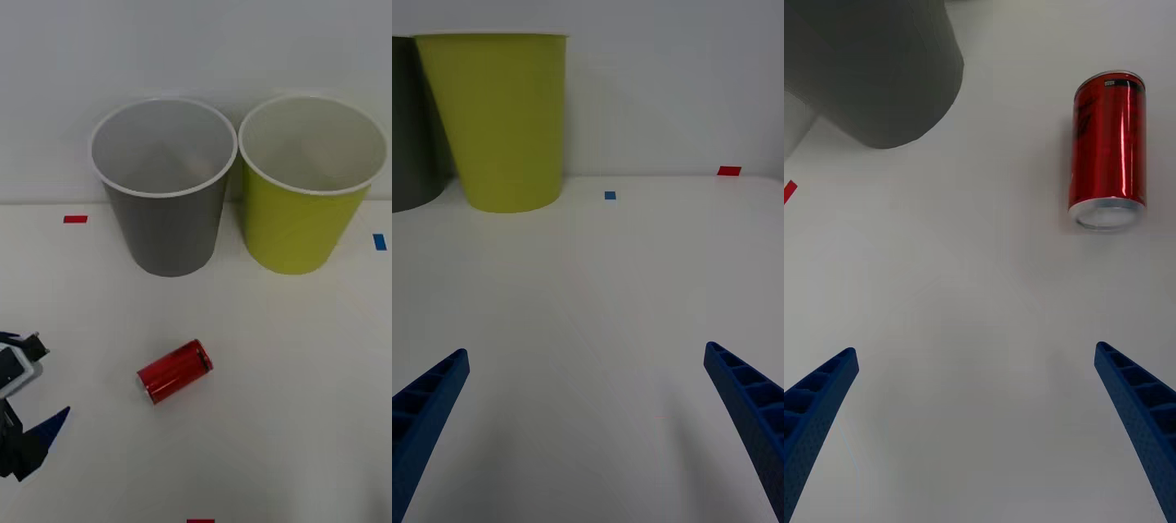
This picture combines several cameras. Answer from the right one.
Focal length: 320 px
Q: I'm curious how wide the can seen at (x=1108, y=152) is. (Unit: inches) Answer in JSON.
A: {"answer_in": 1.9}
Q: From end to end, how long is the can seen at (x=1108, y=152) (inches)? Answer in JSON.
A: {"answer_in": 4.4}
